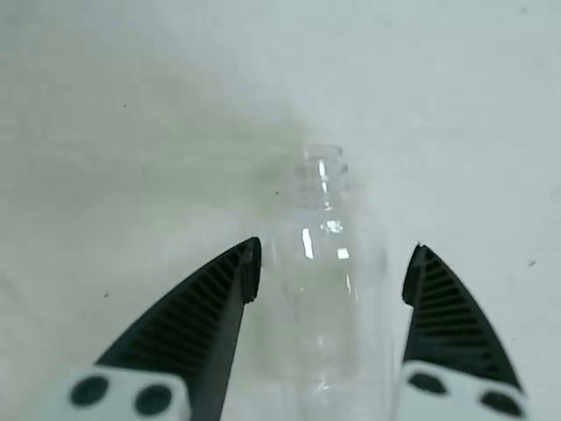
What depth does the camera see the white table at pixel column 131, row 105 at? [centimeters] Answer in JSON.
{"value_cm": 14.0}
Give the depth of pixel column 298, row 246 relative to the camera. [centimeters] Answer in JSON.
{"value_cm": 15.0}
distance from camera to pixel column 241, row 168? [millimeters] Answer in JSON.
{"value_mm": 144}
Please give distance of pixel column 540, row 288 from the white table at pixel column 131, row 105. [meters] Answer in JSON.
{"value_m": 0.164}
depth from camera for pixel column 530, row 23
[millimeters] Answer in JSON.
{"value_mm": 128}
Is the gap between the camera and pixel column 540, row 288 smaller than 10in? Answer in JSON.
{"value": true}
